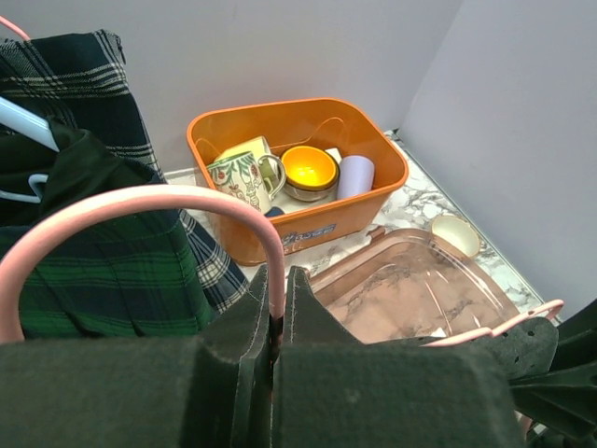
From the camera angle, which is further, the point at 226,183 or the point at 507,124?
the point at 507,124

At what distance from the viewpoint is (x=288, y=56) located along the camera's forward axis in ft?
2.38

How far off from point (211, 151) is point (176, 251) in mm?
529

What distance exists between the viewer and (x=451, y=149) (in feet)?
3.10

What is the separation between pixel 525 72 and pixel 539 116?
93 mm

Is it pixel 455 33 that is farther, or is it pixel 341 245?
pixel 455 33

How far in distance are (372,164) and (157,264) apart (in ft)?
1.98

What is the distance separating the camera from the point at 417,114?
1.02m

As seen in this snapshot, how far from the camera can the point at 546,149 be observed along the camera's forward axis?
0.73 meters

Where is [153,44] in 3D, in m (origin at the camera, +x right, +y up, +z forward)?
(-0.241, 0.301, 0.591)

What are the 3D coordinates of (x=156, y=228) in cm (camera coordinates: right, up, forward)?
(-8.7, 0.0, 21.9)

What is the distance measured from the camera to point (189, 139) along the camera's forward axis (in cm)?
63.1

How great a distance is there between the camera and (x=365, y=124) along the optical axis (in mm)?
789

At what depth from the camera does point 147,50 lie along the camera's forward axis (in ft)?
1.95

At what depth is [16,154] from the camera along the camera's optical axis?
0.624ft

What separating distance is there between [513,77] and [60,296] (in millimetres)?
869

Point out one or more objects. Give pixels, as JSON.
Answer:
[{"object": "hanger", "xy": [140, 201]}]

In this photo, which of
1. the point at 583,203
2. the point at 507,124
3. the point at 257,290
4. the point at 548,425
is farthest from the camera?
the point at 507,124
